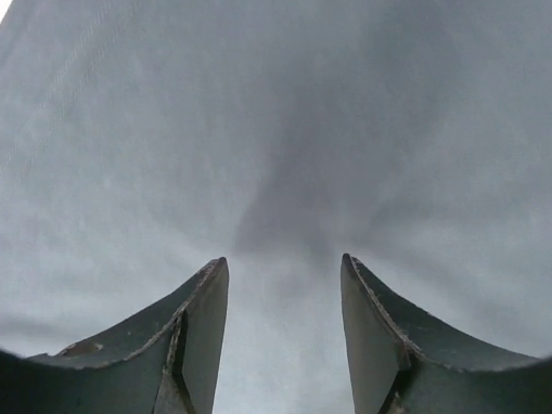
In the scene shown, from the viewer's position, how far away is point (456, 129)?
0.138 metres

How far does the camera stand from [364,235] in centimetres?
16.0

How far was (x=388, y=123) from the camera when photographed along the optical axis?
140mm

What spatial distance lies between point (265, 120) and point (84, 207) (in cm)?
8.2

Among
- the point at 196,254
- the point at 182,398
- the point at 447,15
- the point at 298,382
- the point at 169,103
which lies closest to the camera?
the point at 182,398

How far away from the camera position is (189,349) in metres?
0.091

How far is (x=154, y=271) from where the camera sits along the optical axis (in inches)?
7.07

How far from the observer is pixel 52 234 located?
0.177 meters

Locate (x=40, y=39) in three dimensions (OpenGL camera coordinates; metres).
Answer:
(-0.077, 0.055, -0.142)

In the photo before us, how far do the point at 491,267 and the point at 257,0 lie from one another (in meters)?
0.126

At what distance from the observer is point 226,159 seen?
15.3 centimetres

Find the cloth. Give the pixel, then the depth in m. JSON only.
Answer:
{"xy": [292, 117], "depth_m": 0.143}

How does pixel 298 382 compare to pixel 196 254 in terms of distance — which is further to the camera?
pixel 298 382

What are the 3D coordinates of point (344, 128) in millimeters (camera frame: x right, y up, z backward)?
(23, 26, -142)

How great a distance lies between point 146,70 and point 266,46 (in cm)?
4.1

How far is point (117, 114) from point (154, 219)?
0.138 ft

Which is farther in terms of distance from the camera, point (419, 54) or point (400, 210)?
point (400, 210)

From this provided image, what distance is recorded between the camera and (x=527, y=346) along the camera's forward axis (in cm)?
17.4
